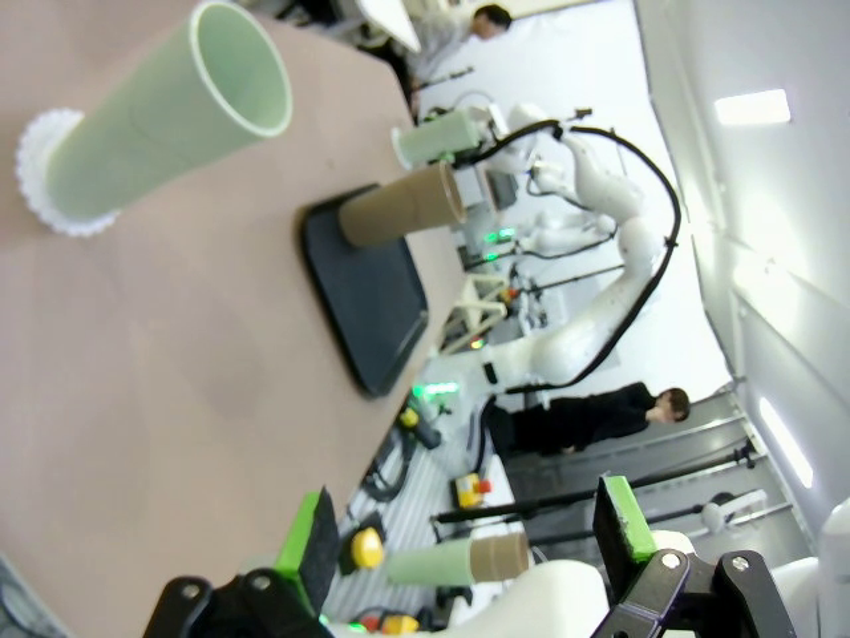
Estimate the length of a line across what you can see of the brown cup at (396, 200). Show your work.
Physical size: about 7.0 cm
Endpoints: (391, 182), (407, 232)
Size in pixels = sqrt((407 - 391)^2 + (232 - 182)^2) = 52 px
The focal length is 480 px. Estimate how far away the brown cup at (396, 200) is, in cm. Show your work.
Depth = focal length * physical size / size in pixels = 480 * 7.0 / 52 = 64.6 cm
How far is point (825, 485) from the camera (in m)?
2.41
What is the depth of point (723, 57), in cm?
233.0
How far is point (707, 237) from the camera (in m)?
3.48
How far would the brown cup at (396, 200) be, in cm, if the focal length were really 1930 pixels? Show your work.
Depth = focal length * physical size / size in pixels = 1930 * 7.0 / 52 = 259.8 cm
